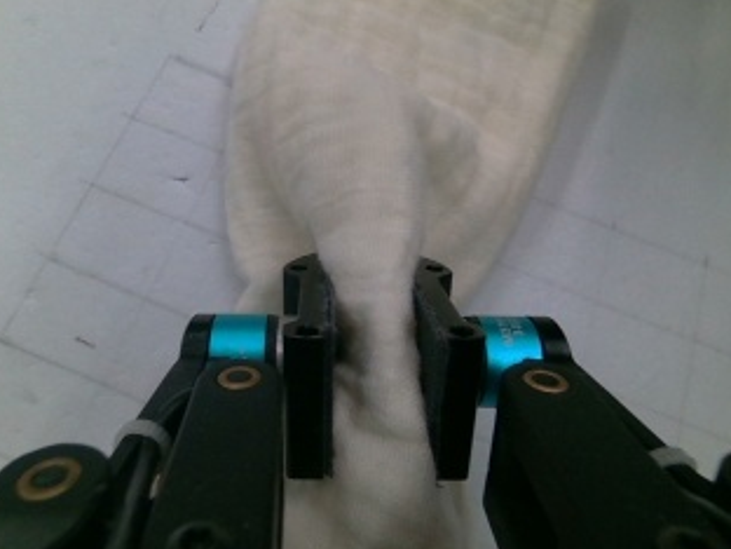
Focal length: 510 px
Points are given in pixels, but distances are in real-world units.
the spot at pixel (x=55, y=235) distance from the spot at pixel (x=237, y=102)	51 millimeters
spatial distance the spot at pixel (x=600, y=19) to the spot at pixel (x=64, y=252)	157 millimeters
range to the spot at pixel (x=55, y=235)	107 millimeters
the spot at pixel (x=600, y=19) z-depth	152 millimeters
